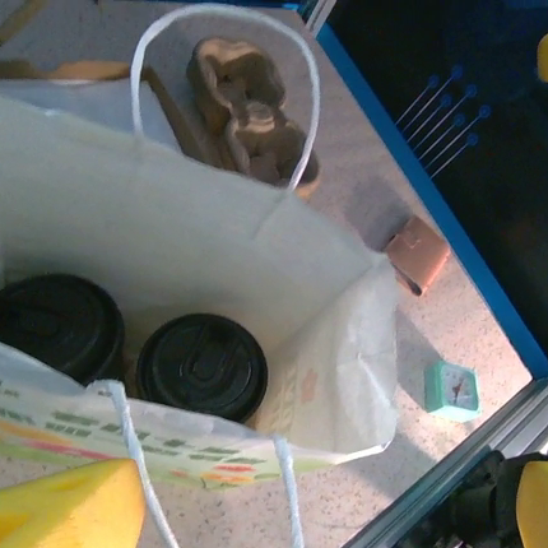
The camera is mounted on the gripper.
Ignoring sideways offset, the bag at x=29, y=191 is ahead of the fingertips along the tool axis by 0.198 meters.
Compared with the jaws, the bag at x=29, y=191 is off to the left.
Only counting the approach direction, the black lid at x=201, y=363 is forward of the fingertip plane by 0.207 meters.
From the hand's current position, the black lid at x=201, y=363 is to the left.
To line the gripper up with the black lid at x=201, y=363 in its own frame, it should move 0.085 meters left and 0.111 meters down.
